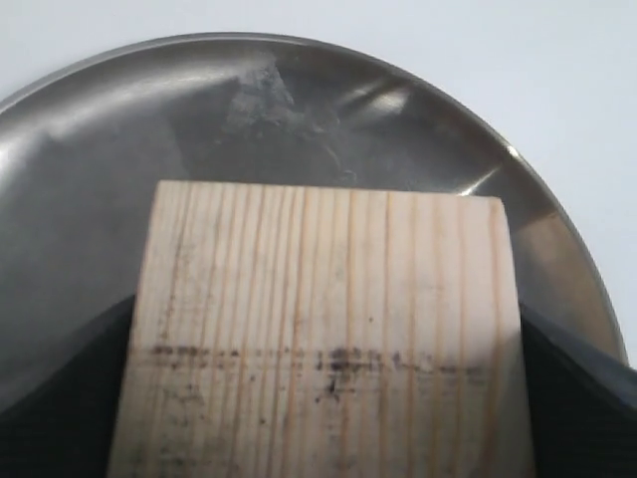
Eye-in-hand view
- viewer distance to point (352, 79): 198 mm
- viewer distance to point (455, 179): 197 mm
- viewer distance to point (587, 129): 229 mm
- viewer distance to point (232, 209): 105 mm
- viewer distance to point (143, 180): 181 mm
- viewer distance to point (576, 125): 229 mm
